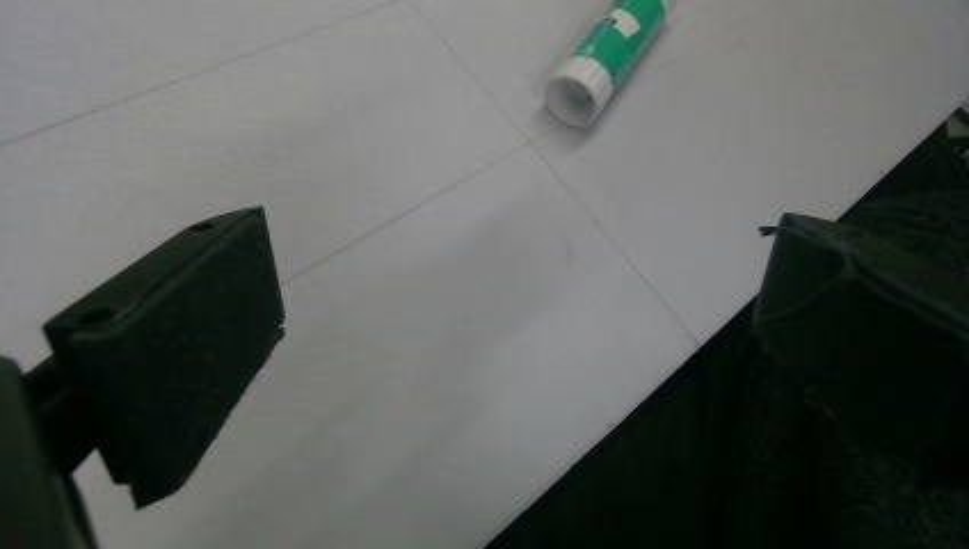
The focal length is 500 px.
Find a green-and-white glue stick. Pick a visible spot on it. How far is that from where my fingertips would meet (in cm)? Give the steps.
Where the fingertips would meet: pixel (506, 253), depth ≈ 10.8 cm
Green-and-white glue stick: pixel (579, 88), depth ≈ 19.9 cm
Ahead = object depth - fingertip depth = 19.9 - 10.8 = 9.1 cm
Right of the fingertips ≈ 3.3 cm
Down from the fingertips ≈ -7.1 cm
Straight-line distance = √(ahead² + right² + down²) = √(9.1² + 3.3² + (-7.1)²) = 12.0 cm
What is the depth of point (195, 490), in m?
0.141
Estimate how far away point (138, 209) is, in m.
0.167
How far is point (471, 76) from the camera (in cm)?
21.7
